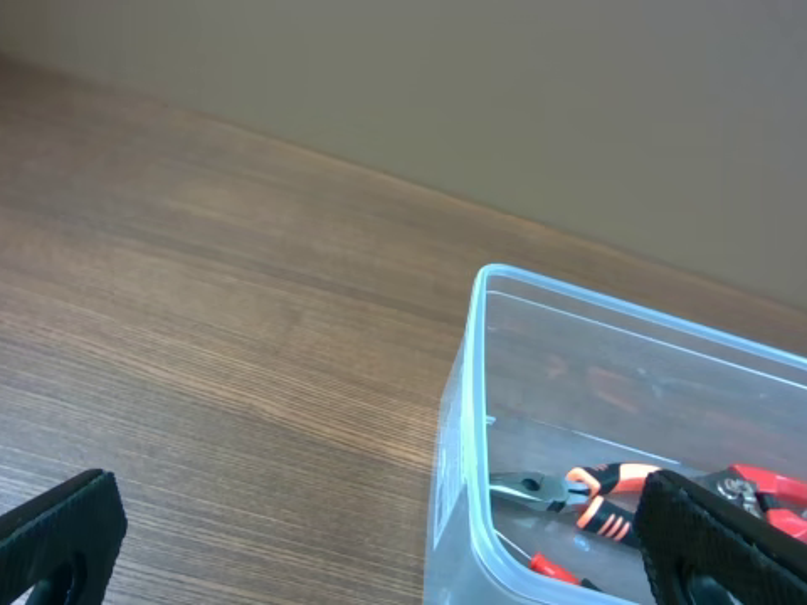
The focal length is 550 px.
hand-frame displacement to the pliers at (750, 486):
8.7 inches to the right, 6.7 inches down, 6.9 inches forward
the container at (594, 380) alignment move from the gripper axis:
5.1 inches to the right, 4.7 inches down
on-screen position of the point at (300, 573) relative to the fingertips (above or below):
below
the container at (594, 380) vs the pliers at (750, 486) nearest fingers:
container
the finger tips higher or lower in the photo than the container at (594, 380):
lower
